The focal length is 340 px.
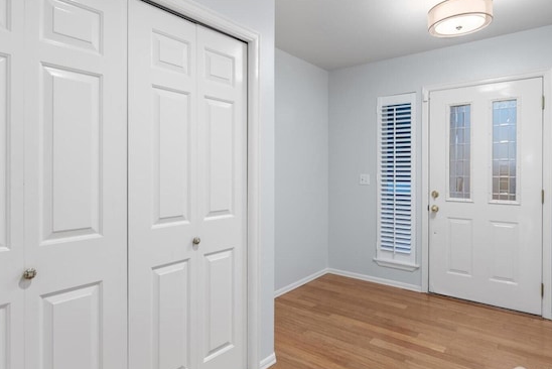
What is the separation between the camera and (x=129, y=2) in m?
1.55

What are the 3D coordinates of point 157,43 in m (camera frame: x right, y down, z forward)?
(-0.58, -0.69, 1.67)

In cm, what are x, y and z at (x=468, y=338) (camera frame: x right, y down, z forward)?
(149, 119, 264)

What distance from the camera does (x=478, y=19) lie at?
226 centimetres

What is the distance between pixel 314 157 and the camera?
4107 mm

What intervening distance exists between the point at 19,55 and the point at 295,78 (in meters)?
2.87

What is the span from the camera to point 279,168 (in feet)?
11.7

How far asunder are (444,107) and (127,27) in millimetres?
3089

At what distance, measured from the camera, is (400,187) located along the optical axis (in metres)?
3.79

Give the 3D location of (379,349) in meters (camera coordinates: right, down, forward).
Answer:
(0.75, 1.19, 2.48)

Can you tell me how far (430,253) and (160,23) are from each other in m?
3.31

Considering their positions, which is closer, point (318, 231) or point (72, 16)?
point (72, 16)

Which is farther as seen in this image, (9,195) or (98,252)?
(98,252)

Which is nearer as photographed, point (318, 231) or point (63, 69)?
point (63, 69)

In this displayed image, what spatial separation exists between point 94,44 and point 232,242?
125 centimetres

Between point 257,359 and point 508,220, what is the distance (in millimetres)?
2601

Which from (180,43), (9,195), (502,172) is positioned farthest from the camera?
(502,172)

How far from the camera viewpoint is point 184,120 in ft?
5.89

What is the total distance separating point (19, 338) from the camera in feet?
4.14

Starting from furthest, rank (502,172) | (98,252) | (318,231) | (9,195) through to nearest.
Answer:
(318,231), (502,172), (98,252), (9,195)

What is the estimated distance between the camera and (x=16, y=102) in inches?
48.6

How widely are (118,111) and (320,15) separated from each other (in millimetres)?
1949

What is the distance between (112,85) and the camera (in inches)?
58.9
